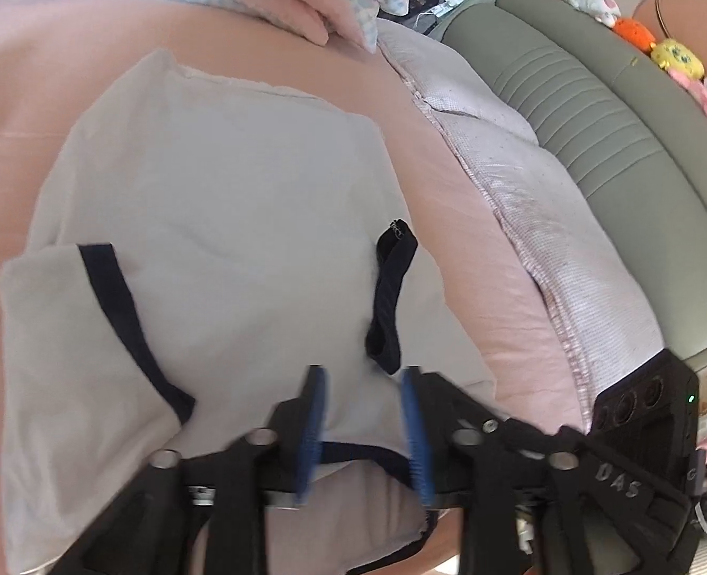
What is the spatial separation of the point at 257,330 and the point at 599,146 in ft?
2.958

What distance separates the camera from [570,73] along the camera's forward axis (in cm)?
65.3

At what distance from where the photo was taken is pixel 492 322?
32.3 centimetres

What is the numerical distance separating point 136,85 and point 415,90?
1.998ft

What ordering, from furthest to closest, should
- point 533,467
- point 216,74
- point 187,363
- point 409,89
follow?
point 409,89 > point 216,74 > point 187,363 > point 533,467

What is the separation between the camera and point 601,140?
0.596 meters

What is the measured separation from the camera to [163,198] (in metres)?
0.187

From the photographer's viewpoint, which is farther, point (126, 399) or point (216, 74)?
point (216, 74)

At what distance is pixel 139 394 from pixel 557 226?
572 millimetres

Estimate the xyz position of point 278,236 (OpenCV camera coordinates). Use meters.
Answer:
(-0.047, -0.032, 0.200)

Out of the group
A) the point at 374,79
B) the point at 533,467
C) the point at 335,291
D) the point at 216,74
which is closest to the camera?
the point at 533,467

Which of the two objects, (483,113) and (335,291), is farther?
(483,113)

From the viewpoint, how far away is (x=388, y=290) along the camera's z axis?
210mm

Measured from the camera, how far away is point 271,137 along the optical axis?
26.9 cm

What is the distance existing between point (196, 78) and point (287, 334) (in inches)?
12.42

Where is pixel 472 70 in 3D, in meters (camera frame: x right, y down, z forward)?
(0.413, -0.766, 0.902)

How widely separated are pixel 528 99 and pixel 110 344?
3.595ft

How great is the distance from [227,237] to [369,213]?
11.0cm

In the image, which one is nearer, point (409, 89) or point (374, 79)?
point (374, 79)

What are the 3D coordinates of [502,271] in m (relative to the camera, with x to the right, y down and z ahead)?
(0.196, -0.022, 0.397)

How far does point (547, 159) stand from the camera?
658 mm

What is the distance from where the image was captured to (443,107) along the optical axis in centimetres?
61.6

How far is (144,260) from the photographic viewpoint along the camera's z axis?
15.7 cm
